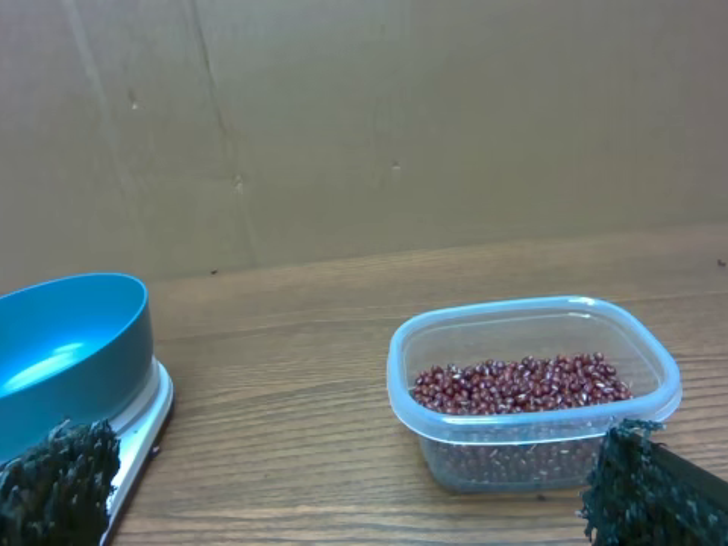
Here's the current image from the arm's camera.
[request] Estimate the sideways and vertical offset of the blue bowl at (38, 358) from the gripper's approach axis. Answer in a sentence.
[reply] The alignment correction needed for the blue bowl at (38, 358) in the gripper's frame is 27.1 cm left and 16.6 cm down.
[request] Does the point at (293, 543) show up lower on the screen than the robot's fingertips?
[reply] Yes.
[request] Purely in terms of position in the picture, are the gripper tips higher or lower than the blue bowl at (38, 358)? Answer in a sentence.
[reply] In the picture, the gripper tips appear lower than the blue bowl at (38, 358).
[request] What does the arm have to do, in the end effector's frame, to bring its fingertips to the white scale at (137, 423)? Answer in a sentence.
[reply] Shift 16.5 cm left, 18.1 cm down and 20.8 cm forward.
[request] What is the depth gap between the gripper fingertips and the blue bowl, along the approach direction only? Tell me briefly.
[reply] 26.8 cm in the pointing direction.
